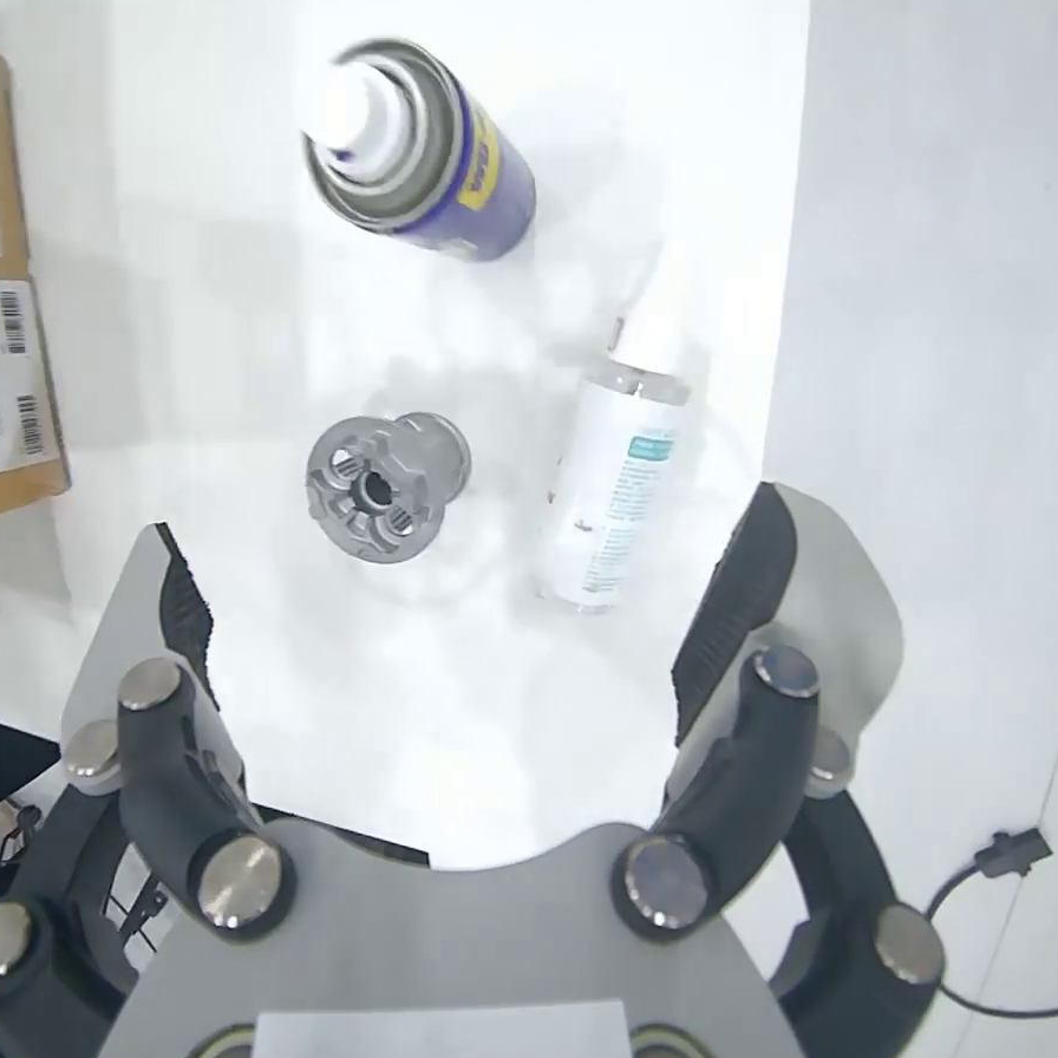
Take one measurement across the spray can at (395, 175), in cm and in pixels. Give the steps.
Real size ≈ 4.6 cm
Edges: (345, 218), (478, 107)
Apparent size = √((478 - 345)² + (218 - 107)²) = 173 px
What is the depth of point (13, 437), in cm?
30.4
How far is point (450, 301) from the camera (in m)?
0.24
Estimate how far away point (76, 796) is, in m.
0.07
